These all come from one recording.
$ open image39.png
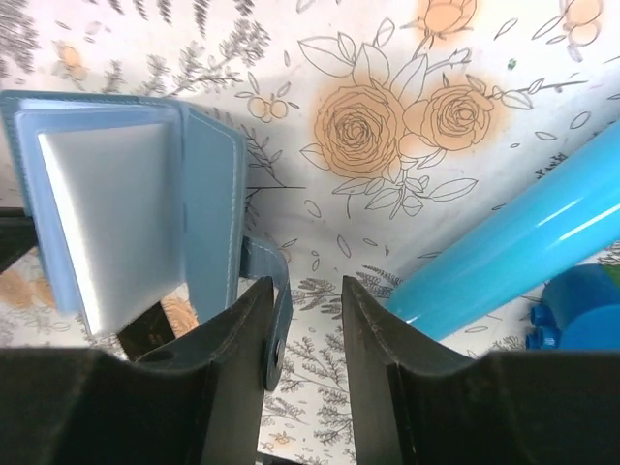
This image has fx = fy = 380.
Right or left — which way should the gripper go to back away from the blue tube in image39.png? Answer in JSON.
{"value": "left"}

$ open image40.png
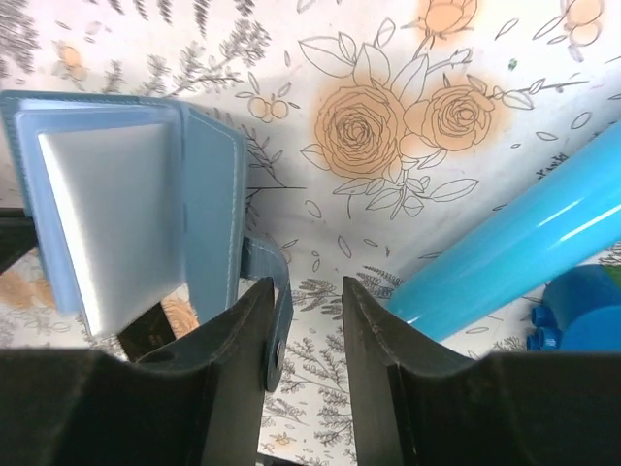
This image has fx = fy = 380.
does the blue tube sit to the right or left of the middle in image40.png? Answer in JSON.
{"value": "right"}

